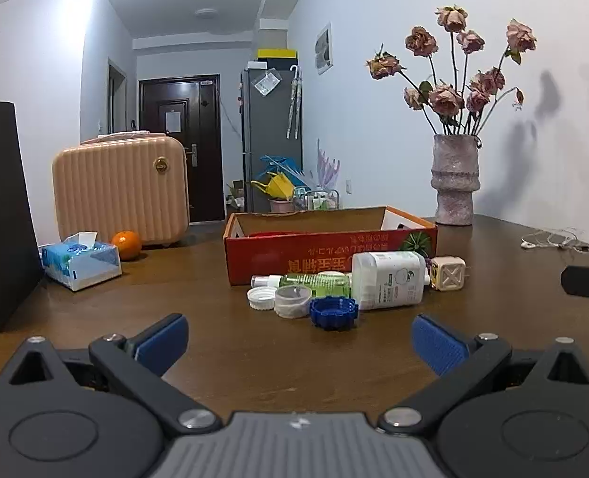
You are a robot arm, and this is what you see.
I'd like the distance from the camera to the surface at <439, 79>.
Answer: The distance from the camera to the surface at <439, 79> is 1142 millimeters.
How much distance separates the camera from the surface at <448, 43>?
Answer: Along the camera's viewing axis, the surface at <448, 43> is 1048 millimeters out.
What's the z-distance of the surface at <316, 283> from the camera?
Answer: From the look of it, the surface at <316, 283> is 437 millimeters from the camera.
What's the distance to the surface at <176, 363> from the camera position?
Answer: The photo places the surface at <176, 363> at a depth of 306 millimeters.
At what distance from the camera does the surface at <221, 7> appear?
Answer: Looking through the camera, the surface at <221, 7> is about 3360 millimeters away.
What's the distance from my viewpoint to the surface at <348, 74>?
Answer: The surface at <348, 74> is at a depth of 2019 millimeters.
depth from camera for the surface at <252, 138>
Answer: From where the picture was taken, the surface at <252, 138> is about 3205 millimeters away.
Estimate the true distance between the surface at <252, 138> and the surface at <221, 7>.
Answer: Taking depth into account, the surface at <252, 138> and the surface at <221, 7> are 1790 millimeters apart.
